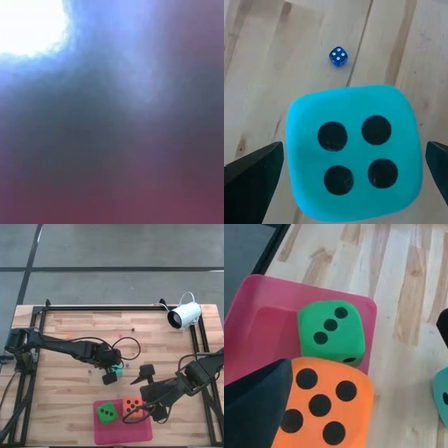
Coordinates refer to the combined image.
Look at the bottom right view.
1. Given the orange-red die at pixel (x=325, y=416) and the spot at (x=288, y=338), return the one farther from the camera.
The spot at (x=288, y=338)
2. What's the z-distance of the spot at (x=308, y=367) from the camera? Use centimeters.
Approx. 21.2 centimeters
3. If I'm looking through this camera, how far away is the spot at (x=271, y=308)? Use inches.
Approx. 16.1 inches
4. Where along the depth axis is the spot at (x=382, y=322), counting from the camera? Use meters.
Approx. 0.418 meters
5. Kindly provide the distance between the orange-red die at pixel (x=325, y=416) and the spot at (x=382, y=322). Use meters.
Approx. 0.251 meters
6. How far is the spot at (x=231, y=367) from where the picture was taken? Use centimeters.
Approx. 36.5 centimeters
